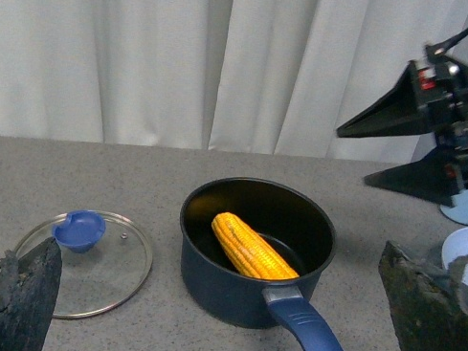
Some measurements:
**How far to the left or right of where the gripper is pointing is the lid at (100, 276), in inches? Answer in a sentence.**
The off-center distance of the lid at (100, 276) from the gripper centerline is 4.1 in to the left.

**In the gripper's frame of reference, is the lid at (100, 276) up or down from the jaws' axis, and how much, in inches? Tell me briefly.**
You'd move 9.9 in down.

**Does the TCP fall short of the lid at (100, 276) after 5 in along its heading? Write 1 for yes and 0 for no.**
1

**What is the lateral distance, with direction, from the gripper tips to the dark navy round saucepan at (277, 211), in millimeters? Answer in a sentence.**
To be in line with the dark navy round saucepan at (277, 211), the fingertips should slide 112 mm to the right.

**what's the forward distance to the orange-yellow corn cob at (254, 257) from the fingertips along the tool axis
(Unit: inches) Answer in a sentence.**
The along-axis distance from the fingertips to the orange-yellow corn cob at (254, 257) works out to 9.3 in.

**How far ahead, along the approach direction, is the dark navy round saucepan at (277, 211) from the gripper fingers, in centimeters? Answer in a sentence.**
Along the tool axis, the dark navy round saucepan at (277, 211) sits beyond the tool tip by 32.4 cm.

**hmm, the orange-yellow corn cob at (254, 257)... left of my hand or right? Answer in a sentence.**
Relative to my fingers, the orange-yellow corn cob at (254, 257) is on my right.

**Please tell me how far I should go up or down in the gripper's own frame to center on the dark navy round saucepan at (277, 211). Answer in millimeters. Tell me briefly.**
The gripper should go 206 mm down.

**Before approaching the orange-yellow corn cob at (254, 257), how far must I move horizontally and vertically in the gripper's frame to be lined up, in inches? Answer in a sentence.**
It's 2.7 in to the right and 8.1 in down in the gripper's frame.

